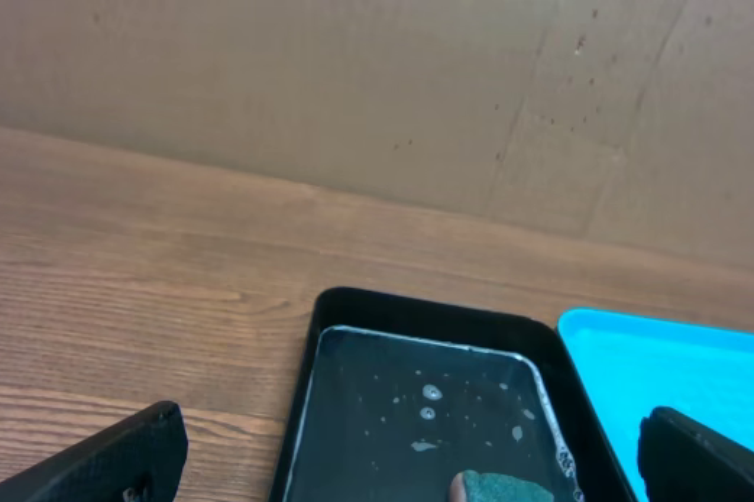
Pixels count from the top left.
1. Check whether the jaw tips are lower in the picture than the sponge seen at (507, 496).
No
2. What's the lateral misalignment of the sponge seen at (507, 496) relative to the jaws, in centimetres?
Right: 4.9 cm
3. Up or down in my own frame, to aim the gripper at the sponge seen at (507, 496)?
Down
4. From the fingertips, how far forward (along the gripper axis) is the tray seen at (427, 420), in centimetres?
15.6 cm
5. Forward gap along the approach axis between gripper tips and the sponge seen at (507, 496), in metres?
0.094 m
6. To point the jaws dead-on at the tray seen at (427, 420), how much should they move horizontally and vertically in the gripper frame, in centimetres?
Right: 0.9 cm, then down: 15.3 cm
